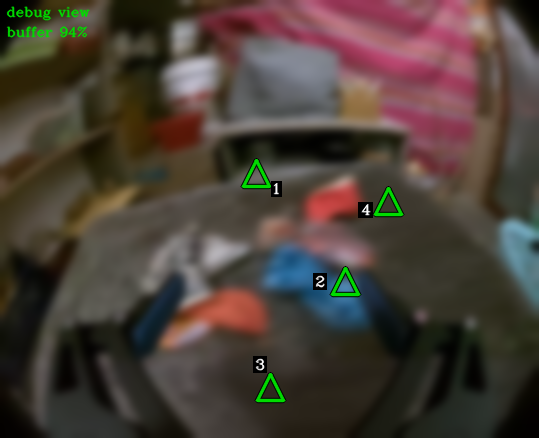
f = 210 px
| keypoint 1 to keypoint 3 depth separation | 29 inches |
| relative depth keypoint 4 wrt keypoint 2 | 6 inches |
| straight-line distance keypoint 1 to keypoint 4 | 24 inches |
